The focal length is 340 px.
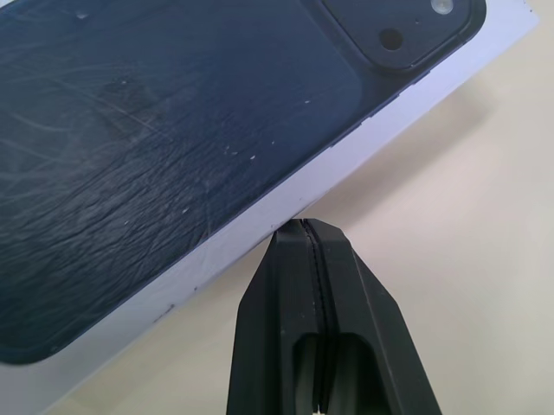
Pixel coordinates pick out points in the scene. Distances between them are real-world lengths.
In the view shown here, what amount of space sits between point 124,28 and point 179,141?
33 millimetres

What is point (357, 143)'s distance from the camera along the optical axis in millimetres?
90

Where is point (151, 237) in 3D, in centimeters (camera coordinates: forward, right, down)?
(8.2, -2.9, 0.7)

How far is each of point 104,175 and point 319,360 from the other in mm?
65

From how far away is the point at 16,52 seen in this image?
0.270ft

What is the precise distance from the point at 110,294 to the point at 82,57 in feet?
0.195

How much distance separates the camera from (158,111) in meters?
0.086

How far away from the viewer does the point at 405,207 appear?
128 millimetres

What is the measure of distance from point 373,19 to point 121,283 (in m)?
0.095

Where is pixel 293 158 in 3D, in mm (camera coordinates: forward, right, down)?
(88, 5, -13)

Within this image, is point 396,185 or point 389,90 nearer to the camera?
point 389,90

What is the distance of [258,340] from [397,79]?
2.97 inches

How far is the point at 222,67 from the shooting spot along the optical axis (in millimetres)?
89

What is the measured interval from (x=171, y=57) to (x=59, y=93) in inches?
1.15

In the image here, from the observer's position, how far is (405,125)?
0.302 feet

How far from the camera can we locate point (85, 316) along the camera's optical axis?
0.253ft

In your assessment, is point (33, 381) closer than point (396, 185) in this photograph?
Yes

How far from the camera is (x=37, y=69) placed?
0.273ft

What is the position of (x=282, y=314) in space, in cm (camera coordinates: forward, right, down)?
(6.0, 0.2, 1.9)

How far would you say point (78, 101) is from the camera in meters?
0.084
